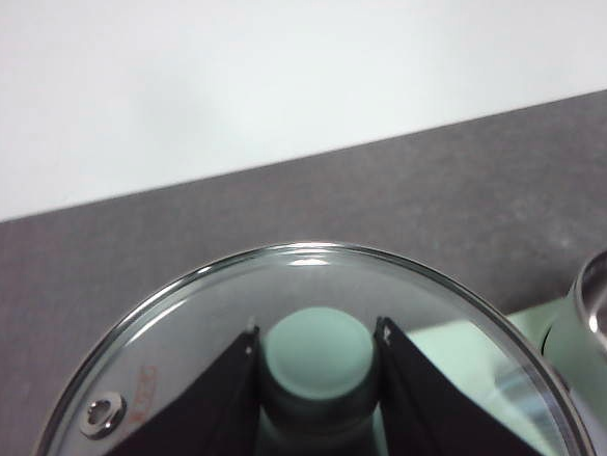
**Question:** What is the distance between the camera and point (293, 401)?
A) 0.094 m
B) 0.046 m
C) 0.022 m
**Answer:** A

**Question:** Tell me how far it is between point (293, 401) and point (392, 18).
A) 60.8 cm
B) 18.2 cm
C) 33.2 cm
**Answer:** A

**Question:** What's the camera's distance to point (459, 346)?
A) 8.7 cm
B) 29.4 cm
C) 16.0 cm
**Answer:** C

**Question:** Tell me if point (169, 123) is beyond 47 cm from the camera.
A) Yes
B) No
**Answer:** A

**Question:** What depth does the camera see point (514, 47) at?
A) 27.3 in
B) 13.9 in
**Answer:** A

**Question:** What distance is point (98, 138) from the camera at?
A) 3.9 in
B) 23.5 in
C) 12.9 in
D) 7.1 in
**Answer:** B

